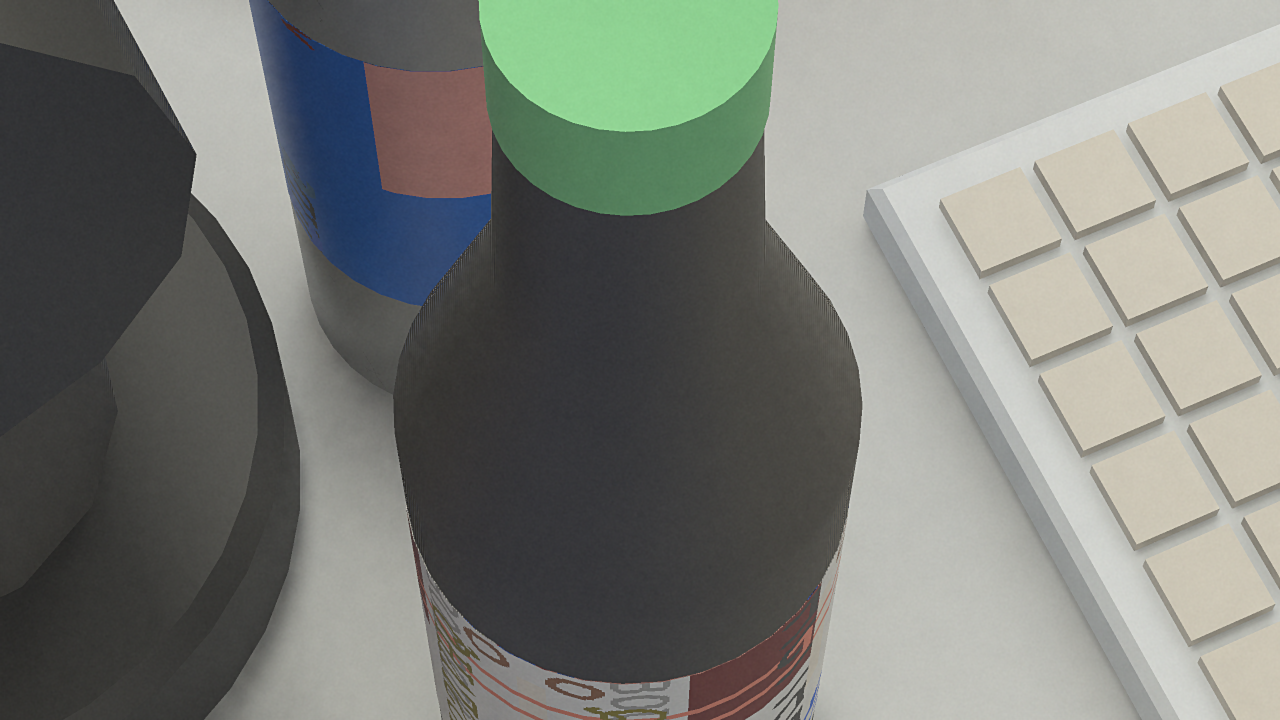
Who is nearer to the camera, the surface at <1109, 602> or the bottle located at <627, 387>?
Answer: the bottle located at <627, 387>
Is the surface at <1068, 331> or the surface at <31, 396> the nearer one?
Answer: the surface at <31, 396>
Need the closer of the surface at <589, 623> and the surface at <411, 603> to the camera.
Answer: the surface at <589, 623>
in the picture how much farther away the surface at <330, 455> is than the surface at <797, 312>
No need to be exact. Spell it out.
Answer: one hundred seventy-two millimetres
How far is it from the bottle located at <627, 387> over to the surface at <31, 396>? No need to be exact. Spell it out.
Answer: ninety-six millimetres
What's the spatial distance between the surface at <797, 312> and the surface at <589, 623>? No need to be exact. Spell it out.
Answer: forty-eight millimetres
